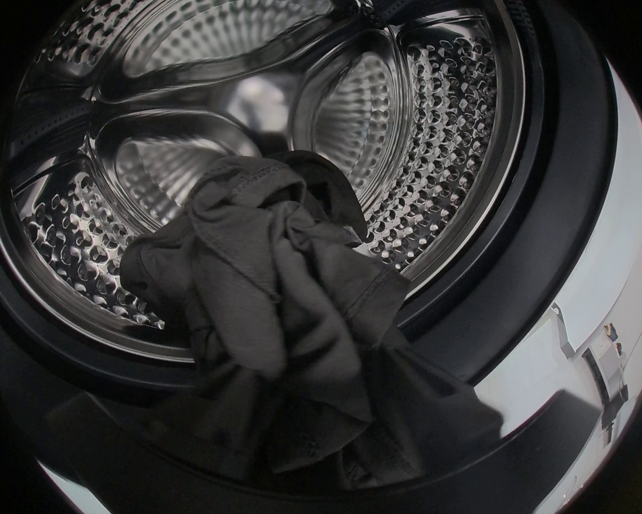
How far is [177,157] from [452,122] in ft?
1.278

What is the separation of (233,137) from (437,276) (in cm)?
25.6

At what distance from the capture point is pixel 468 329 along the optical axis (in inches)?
3.33

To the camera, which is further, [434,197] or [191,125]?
[434,197]

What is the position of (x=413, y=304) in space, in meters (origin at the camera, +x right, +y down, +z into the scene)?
(0.067, 0.034, 0.113)

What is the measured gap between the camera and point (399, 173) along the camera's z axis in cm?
27.7

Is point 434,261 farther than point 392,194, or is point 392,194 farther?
point 392,194

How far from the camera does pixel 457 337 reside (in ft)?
0.282

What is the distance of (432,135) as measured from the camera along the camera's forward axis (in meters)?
0.214

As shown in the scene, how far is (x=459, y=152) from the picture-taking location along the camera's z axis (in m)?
0.186

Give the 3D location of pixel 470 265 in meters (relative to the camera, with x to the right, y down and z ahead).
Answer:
(0.105, 0.006, 0.098)

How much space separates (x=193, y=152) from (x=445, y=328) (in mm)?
315

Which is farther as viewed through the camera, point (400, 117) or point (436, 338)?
point (400, 117)

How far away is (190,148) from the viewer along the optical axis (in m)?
0.167

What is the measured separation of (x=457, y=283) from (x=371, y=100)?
289 mm

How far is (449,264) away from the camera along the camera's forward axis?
0.112 meters

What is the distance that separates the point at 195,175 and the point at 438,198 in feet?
1.153

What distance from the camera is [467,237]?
10.4cm

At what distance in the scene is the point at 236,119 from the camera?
0.511ft

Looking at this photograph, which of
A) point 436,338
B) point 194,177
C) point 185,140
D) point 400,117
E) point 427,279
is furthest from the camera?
point 400,117

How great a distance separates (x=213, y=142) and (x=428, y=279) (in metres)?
0.271

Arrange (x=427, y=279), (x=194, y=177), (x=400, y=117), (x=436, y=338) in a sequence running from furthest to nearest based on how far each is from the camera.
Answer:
(x=400, y=117), (x=194, y=177), (x=427, y=279), (x=436, y=338)

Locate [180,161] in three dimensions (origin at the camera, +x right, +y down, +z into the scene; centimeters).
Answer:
(-18.5, -12.6, 17.3)
